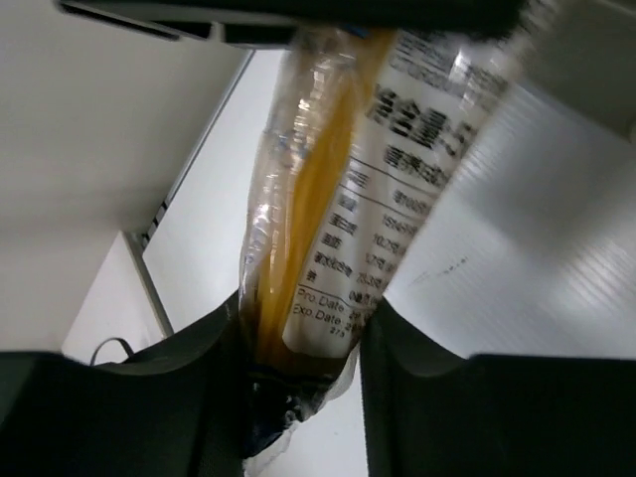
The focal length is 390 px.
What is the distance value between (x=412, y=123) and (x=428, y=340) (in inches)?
1.88

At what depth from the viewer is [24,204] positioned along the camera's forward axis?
463mm

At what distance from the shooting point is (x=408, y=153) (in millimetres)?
86

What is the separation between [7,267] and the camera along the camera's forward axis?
50.7 cm

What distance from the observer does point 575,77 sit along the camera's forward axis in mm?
229

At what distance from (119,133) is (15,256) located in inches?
8.68

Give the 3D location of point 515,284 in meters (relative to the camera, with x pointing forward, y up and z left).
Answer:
(0.240, -0.030, -0.116)

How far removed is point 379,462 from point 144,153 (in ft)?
1.683

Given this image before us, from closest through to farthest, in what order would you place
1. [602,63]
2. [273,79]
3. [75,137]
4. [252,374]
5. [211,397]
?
[211,397] → [252,374] → [602,63] → [273,79] → [75,137]

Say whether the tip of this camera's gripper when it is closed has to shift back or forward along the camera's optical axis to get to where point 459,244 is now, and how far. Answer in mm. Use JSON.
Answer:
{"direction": "forward", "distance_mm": 115}

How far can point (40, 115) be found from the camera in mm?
409

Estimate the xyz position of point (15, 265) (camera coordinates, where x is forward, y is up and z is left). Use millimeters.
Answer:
(511, -40, 413)

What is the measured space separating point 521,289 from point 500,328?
0.090ft

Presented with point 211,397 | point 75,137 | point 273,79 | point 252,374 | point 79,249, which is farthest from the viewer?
point 79,249

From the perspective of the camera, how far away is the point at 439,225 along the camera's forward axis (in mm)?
274

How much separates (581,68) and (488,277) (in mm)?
136

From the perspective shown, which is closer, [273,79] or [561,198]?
[561,198]

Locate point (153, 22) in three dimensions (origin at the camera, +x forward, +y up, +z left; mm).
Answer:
(91, 51, 41)

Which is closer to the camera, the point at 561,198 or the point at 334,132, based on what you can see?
the point at 334,132

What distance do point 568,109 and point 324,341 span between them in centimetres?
21.8

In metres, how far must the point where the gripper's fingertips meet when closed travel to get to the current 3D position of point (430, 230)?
0.154

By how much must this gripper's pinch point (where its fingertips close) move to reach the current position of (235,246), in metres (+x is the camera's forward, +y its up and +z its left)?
(0.261, 0.007, 0.091)

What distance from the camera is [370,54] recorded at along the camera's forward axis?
0.269ft

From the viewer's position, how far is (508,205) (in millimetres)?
247

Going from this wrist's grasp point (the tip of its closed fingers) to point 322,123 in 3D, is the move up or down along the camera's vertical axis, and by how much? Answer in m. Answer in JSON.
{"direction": "up", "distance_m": 0.045}

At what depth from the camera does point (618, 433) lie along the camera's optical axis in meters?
0.030

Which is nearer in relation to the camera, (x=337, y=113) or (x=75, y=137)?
(x=337, y=113)
